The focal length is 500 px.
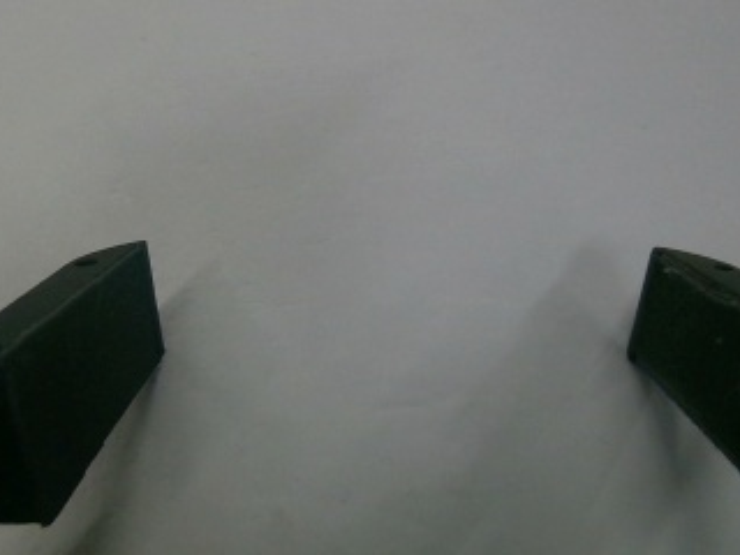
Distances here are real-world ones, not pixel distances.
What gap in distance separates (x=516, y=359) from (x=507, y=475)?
0.86 inches

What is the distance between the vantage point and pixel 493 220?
11.3 cm

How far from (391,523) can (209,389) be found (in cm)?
4.1

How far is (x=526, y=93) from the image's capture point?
0.129 m

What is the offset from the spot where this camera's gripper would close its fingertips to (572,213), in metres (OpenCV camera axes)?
(0.038, -0.017, 0.003)

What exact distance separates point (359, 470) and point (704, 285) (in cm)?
6.3

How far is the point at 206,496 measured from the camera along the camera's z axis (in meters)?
0.087

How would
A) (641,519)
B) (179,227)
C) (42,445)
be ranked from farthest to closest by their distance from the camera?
(179,227)
(641,519)
(42,445)

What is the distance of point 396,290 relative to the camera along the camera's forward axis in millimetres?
105

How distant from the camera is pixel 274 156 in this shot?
117mm

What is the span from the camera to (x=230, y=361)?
0.318 ft

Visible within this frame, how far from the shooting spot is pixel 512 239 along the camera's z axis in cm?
11.1

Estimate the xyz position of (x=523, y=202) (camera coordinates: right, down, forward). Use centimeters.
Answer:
(3.5, -1.7, 11.5)

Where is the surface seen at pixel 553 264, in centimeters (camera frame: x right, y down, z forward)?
(4.0, -0.3, 10.9)

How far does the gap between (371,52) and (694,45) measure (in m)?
0.089

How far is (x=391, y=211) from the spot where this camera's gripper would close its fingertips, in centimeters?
1.7

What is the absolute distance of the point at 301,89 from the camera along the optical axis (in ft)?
0.414

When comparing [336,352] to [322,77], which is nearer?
[336,352]

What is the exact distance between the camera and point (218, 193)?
113 mm

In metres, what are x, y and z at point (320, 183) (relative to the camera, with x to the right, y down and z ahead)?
(-0.011, -0.021, 0.115)

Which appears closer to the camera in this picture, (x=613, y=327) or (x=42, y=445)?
(x=42, y=445)

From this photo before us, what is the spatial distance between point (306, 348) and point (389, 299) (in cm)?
2.0

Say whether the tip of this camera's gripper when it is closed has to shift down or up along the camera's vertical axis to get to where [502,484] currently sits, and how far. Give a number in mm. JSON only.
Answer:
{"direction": "down", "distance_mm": 35}

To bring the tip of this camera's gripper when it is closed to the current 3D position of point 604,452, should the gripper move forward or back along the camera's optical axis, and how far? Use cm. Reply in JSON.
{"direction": "back", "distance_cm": 1.9}

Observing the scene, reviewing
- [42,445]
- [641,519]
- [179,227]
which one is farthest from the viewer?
[179,227]

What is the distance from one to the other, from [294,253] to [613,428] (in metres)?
0.072

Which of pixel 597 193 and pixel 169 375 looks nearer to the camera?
pixel 169 375
